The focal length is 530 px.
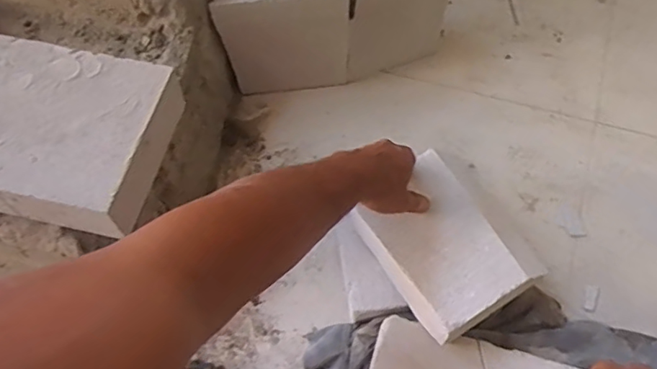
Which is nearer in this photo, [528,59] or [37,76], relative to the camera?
[37,76]

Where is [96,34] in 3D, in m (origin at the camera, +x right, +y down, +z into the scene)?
(-0.341, -0.219, 0.781)

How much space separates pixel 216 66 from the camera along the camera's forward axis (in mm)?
819

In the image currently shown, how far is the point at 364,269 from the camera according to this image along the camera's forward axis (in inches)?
26.92

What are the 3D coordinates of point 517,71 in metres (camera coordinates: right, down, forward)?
(0.319, -0.189, 0.922)

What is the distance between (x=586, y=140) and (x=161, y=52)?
0.662 meters

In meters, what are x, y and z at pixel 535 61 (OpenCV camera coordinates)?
(0.352, -0.208, 0.931)

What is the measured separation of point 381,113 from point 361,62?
0.309 ft

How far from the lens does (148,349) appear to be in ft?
0.878

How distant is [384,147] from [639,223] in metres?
0.449

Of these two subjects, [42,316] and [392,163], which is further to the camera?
[392,163]

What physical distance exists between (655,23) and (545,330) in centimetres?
61.4

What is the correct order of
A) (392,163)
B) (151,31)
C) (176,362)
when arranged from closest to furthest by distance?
(176,362)
(392,163)
(151,31)

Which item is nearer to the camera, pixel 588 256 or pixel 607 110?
pixel 588 256

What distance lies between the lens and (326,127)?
33.54 inches

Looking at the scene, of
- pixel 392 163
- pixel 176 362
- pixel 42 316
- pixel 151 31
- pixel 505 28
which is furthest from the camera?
pixel 505 28

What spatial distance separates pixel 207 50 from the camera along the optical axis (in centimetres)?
78.3

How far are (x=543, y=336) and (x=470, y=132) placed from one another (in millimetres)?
341

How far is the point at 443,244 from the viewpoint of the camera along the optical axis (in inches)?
24.29

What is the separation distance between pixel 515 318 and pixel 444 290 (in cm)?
17.5

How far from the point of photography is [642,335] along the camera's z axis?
2.305ft

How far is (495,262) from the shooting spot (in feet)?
1.980

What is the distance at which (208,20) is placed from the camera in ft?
2.508
